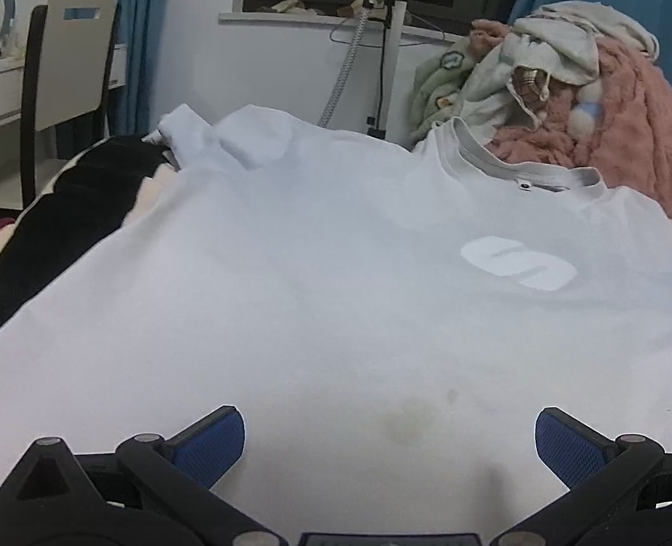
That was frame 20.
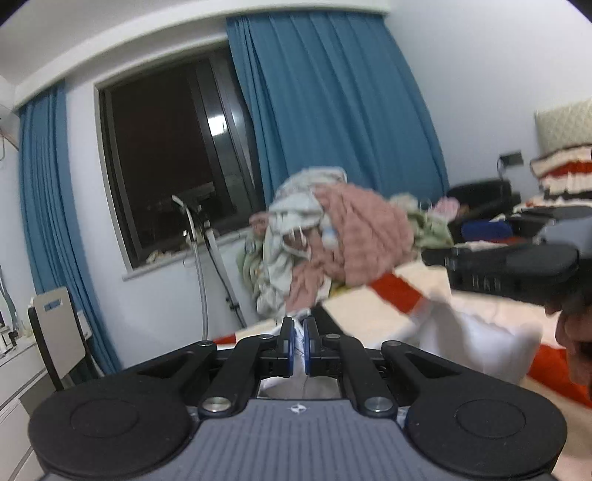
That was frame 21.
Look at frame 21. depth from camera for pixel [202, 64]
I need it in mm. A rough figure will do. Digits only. 1600
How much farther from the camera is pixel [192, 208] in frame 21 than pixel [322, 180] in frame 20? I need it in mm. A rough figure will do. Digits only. 877
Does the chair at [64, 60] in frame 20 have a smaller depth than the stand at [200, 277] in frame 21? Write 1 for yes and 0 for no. 1
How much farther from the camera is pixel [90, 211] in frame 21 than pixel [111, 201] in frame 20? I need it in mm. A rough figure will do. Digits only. 1106
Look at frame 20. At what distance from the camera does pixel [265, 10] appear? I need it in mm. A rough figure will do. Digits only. 1511
